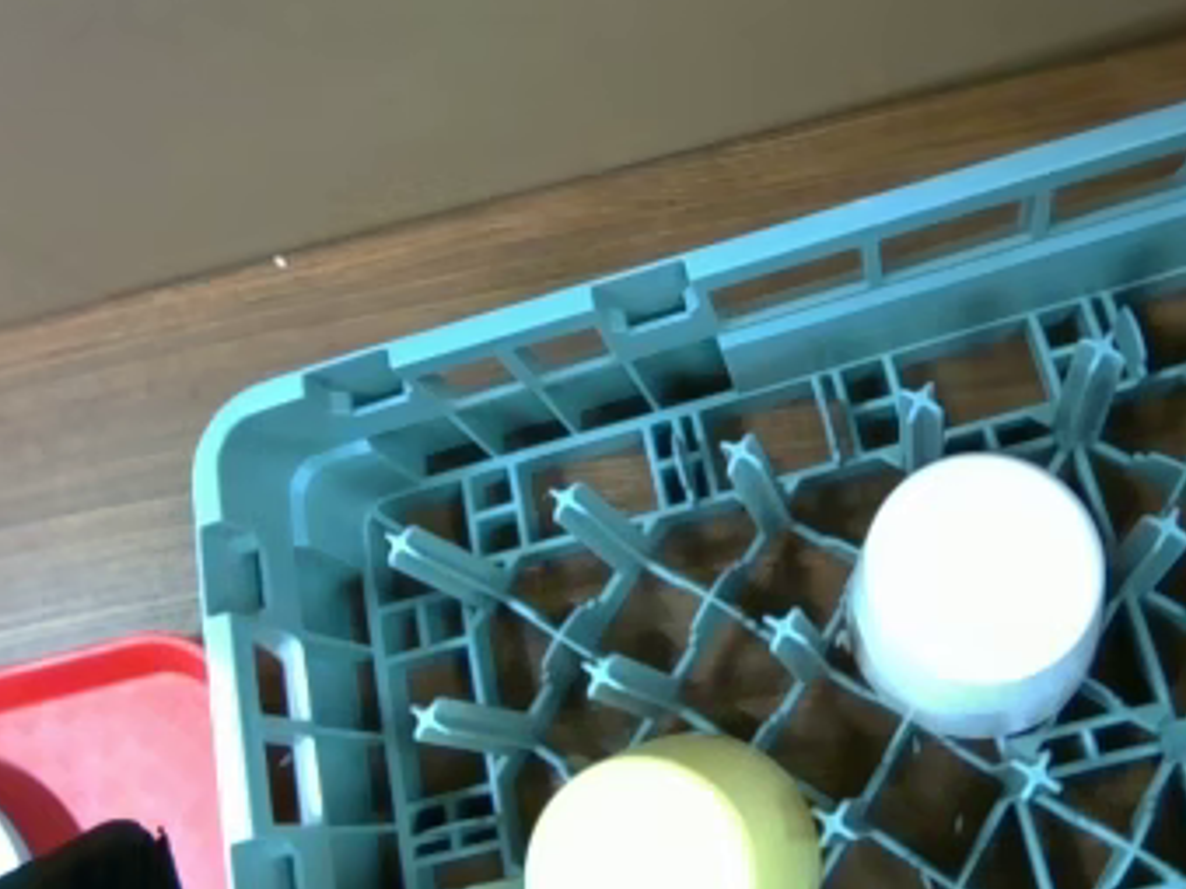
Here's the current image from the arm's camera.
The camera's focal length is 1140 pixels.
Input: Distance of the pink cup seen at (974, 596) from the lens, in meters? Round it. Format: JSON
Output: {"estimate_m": 0.27}
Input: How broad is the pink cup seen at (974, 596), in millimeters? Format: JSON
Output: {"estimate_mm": 60}
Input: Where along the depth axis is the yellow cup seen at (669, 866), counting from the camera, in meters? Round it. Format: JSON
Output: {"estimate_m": 0.27}
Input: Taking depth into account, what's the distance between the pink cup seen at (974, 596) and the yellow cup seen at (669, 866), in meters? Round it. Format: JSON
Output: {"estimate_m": 0.10}
